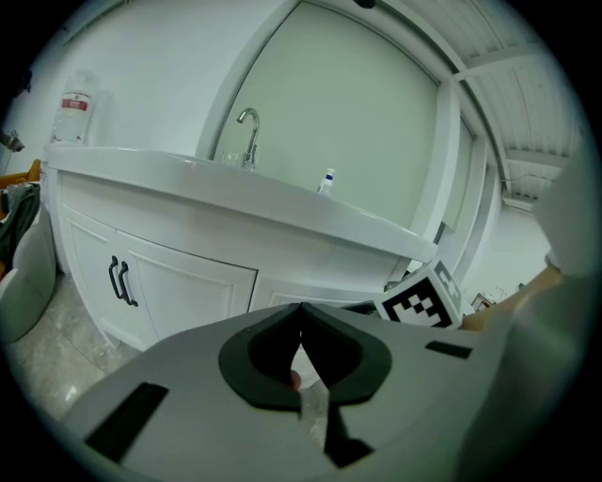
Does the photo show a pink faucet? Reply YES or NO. NO
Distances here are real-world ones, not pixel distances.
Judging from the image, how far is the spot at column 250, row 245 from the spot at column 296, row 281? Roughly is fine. Just about 4 inches.
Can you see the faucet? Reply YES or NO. YES
